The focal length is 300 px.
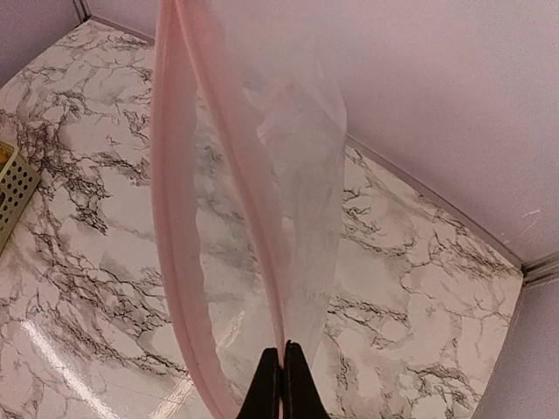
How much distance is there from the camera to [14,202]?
1.094ft

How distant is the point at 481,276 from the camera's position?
364 mm

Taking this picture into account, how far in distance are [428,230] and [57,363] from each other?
534 mm

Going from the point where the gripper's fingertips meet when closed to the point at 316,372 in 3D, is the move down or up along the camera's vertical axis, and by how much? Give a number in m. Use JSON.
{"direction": "down", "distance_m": 0.136}

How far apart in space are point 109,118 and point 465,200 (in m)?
0.584

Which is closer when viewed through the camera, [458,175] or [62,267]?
[62,267]

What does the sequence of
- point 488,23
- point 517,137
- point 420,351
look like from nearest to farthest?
point 488,23, point 517,137, point 420,351

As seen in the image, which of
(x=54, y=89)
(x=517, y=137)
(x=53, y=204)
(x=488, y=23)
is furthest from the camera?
(x=54, y=89)

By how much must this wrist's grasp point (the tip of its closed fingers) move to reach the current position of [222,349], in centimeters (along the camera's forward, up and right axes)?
(20.8, -10.4, -5.6)

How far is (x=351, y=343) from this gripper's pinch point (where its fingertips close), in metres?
0.270

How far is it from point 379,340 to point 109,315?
12.95 inches

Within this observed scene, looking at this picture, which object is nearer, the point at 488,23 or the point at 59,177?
the point at 488,23

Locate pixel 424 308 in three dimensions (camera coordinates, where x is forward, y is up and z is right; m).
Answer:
(0.343, -0.132, 0.198)

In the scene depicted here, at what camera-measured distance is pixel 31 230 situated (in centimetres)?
34.9

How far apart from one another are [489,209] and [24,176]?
69.6cm

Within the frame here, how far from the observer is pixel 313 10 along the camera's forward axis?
32.7 centimetres

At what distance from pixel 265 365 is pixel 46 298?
0.386 metres

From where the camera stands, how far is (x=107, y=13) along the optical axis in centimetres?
57.3

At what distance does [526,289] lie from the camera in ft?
1.191

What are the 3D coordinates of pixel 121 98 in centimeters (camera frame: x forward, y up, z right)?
(45.9, 19.1, -26.3)

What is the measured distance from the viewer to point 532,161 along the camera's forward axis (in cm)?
27.4

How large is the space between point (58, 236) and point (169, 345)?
0.220 m

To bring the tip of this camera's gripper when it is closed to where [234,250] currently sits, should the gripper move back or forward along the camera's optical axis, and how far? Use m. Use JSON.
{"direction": "forward", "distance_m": 0.249}

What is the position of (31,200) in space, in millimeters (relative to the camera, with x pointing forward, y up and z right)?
(368, 11, -376)

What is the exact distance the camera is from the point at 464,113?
11.95 inches

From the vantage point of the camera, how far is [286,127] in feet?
1.162
